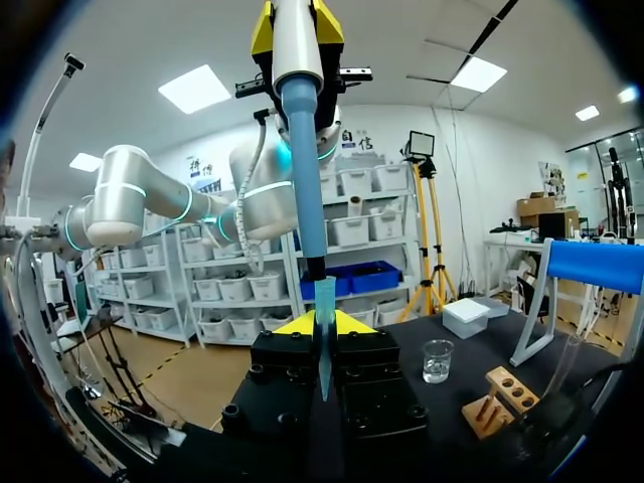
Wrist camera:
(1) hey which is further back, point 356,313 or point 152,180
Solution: point 356,313
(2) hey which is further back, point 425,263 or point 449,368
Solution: point 425,263
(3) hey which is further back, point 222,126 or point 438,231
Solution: point 222,126
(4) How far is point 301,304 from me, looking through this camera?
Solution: 181 centimetres
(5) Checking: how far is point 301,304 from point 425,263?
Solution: 114 centimetres
